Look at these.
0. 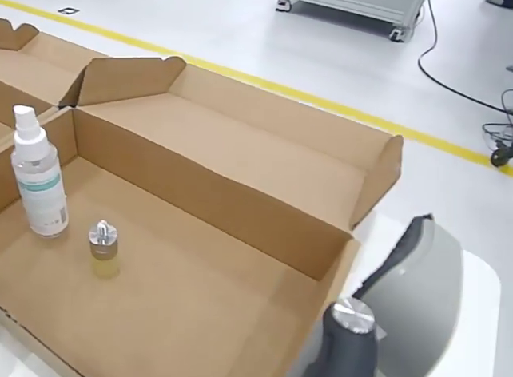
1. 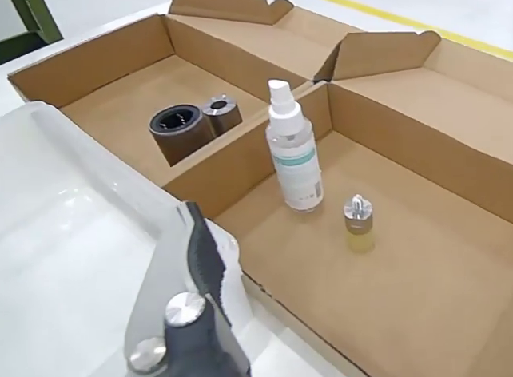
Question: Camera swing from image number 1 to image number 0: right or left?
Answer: right

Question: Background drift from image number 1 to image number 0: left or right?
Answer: left

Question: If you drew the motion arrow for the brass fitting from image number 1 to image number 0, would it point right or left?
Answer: left

